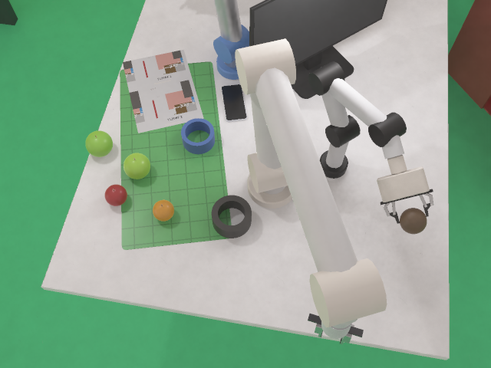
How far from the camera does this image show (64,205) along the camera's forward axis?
259.8 centimetres

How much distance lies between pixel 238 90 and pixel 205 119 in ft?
0.60

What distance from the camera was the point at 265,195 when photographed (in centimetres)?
153.8

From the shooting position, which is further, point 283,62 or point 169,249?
point 169,249

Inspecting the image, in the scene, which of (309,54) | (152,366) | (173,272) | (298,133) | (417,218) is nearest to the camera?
(298,133)

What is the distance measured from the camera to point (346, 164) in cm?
158.6

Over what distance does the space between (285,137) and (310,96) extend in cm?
60.9

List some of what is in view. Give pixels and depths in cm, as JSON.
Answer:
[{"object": "ball", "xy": [413, 221], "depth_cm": 133.7}]

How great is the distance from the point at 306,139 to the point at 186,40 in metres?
0.87

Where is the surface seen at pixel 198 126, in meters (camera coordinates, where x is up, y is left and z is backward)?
(0.179, 0.146, -1.662)

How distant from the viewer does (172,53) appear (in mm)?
1831

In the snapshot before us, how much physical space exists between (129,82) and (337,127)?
2.431 ft

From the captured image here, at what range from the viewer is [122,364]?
224.9cm

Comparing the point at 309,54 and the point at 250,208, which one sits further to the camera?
the point at 309,54

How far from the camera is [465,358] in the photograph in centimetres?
226.3

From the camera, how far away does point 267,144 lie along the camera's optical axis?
1.39 metres

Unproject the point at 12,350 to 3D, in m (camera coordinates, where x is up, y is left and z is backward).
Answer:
(-0.705, 0.984, -2.275)

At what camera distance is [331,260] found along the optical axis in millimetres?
1062
